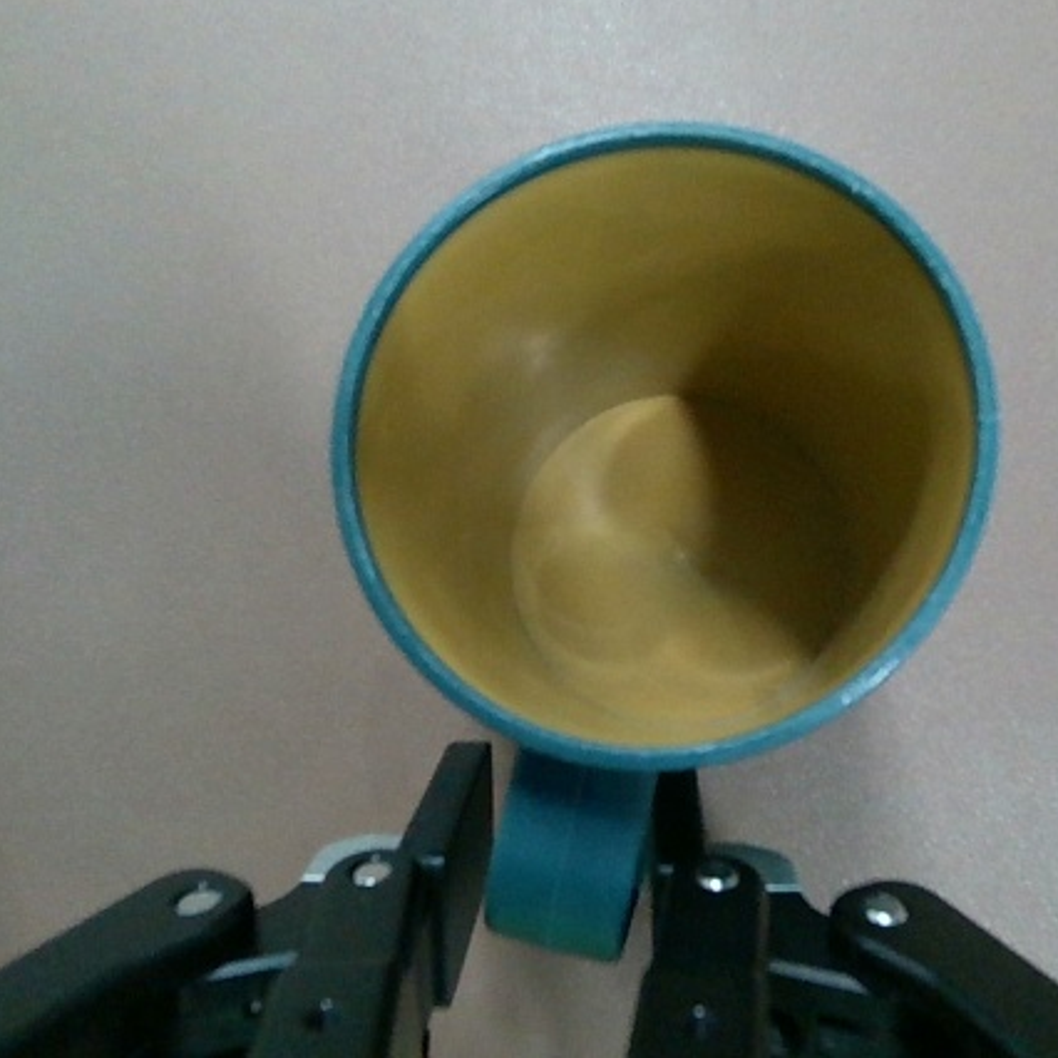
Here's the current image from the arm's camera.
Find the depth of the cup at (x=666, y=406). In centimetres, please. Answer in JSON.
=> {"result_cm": 21.3}
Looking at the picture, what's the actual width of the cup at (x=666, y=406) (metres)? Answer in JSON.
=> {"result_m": 0.080}
